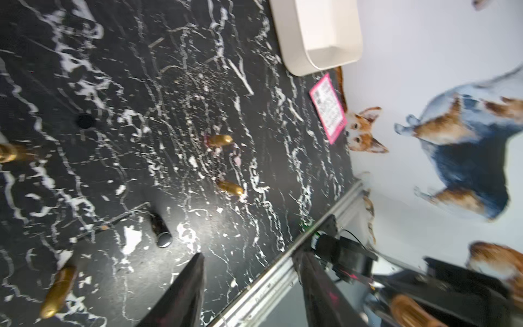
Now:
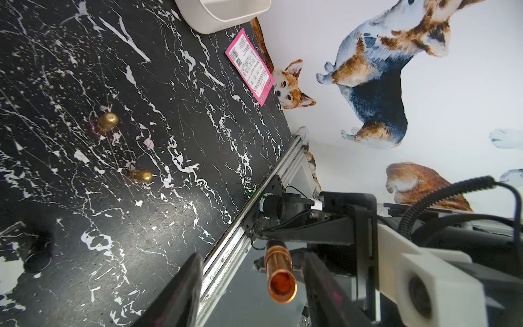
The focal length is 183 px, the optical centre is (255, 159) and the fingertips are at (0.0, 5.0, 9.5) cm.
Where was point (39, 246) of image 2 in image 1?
[160, 226]
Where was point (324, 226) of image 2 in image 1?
[445, 295]
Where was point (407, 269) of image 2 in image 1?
out of view
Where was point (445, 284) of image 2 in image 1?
out of view
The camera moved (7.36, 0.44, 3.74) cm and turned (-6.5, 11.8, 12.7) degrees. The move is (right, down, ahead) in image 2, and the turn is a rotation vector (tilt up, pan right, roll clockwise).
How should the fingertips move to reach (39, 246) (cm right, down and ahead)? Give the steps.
Match in image 1: (160, 226)
Lens distortion: small
Corrected for the turn = (160, 226) rotated by (6.5, -11.8, -12.7) degrees = (129, 235)
Shift in x = 129 − 39 = 90 px
Pixels from centre = 129 − 255 = -126 px
Depth = (focal length × move right − pixels from centre × move ahead) / shift = (183 × 7.36 − (-126) × 3.74) / 90 = (1346.88 − (-471.24)) / 90 = 1818.12 / 90 = 20.2 cm
Right of the camera ≈ -23.9 cm
Down from the camera ≈ 9.1 cm
From the fingertips = (right, down, depth) − fingertips = (-23.9, 9.1, 20.2) − (0.0, 5.0, 9.5) = (-23.9, 4.1, 10.7) cm
Would closing now pinch that exact spot? no
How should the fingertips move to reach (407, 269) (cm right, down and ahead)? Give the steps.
Match in image 1: out of view, so can't triangulate
Depth by eye ≈ 10.6 cm
Right of the camera ≈ 8.8 cm
Down from the camera ≈ 6.0 cm
From the fingertips = (right, down, depth) − fingertips = (8.8, 6.0, 10.6) − (0.0, 5.0, 9.5) = (8.8, 1.0, 1.1) cm
Would closing now pinch that exact spot? no
